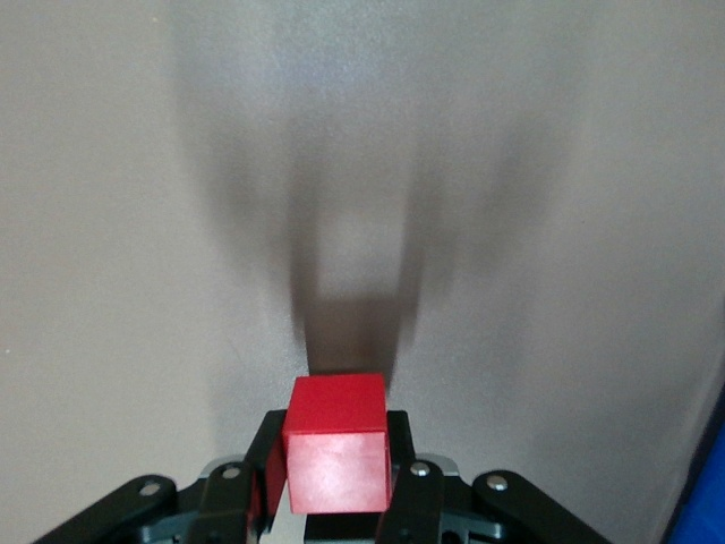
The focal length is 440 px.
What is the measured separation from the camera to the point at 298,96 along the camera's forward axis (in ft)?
0.51

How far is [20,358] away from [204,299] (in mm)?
90

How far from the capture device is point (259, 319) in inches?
7.25

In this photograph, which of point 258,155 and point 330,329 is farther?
point 330,329

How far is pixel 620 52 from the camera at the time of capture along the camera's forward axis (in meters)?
0.15

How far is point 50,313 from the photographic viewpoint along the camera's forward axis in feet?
0.60

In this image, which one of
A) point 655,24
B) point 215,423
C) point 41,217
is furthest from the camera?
point 215,423

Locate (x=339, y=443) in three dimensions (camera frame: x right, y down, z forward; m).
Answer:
(-0.008, 0.054, 0.140)

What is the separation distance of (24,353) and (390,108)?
0.19 m

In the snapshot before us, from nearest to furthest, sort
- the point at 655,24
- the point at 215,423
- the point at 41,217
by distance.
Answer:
the point at 655,24, the point at 41,217, the point at 215,423

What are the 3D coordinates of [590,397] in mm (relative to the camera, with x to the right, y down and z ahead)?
(101, 55, 195)

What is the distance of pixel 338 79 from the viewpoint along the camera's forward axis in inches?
6.02

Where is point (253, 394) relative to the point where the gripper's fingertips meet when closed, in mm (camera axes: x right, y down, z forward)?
(-40, -5, 33)

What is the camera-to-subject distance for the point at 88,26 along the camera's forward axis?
0.486ft

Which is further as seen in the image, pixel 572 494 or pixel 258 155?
pixel 572 494

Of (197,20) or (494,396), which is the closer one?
(197,20)

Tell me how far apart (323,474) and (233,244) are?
9.1 centimetres

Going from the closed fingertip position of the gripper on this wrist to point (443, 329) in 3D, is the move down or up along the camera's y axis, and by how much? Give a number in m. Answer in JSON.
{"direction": "up", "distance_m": 0.037}

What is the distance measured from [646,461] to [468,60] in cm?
19.9

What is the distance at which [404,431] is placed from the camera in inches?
5.58

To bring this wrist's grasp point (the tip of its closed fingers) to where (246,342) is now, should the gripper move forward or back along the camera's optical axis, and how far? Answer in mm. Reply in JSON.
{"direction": "forward", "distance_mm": 24}

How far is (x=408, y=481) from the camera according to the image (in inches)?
4.34

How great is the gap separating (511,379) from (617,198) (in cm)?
8.6

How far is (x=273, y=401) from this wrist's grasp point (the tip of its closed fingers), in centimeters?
4.6

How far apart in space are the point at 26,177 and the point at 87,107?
1.50 inches

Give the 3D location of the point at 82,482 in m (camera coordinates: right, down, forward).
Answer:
(-0.140, 0.103, 0.215)

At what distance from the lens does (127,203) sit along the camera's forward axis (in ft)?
0.55
